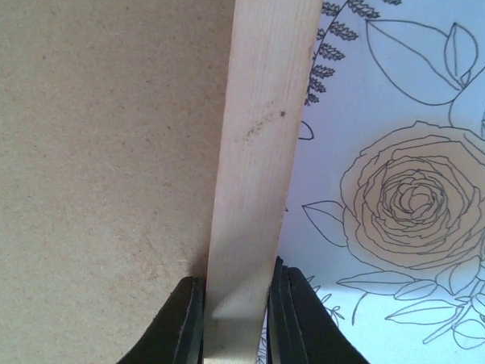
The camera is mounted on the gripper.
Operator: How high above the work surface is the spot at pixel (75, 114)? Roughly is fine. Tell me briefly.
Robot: Its height is 0 cm.
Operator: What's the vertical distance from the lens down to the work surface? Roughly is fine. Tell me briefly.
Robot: The camera is at 8 cm.
